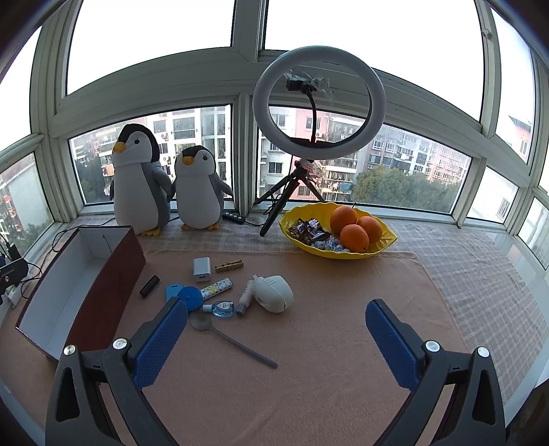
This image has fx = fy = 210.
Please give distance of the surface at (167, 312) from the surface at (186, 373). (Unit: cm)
~25.3cm
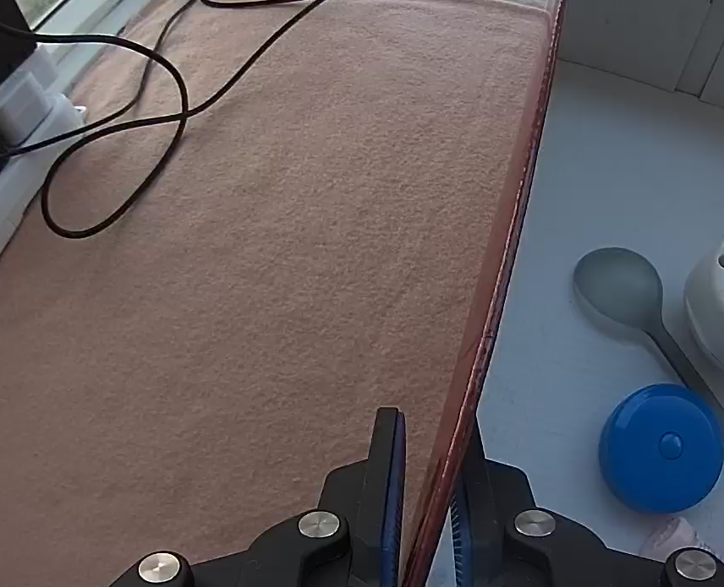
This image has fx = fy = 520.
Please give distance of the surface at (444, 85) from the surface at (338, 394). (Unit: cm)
~17.9cm
